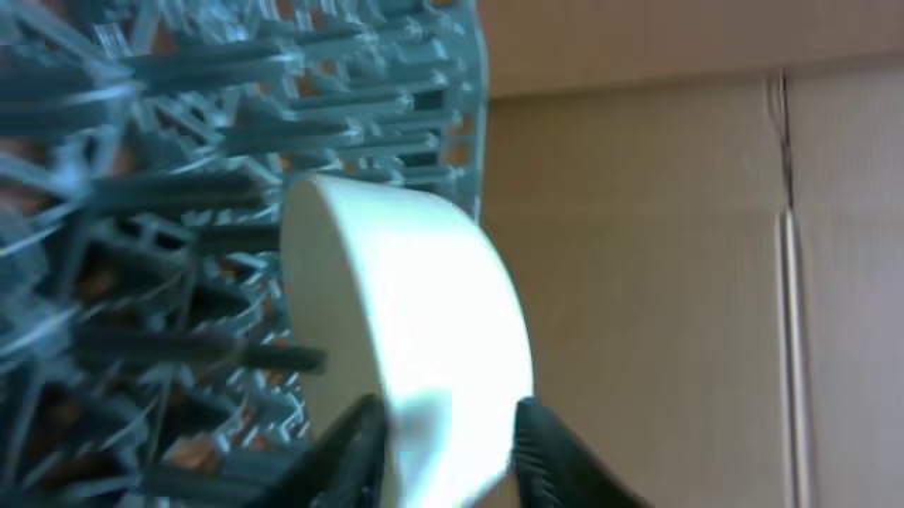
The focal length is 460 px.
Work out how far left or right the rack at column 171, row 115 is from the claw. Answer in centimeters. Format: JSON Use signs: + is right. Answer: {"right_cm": -12.4}
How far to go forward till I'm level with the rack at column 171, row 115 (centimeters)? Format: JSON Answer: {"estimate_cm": 13.7}
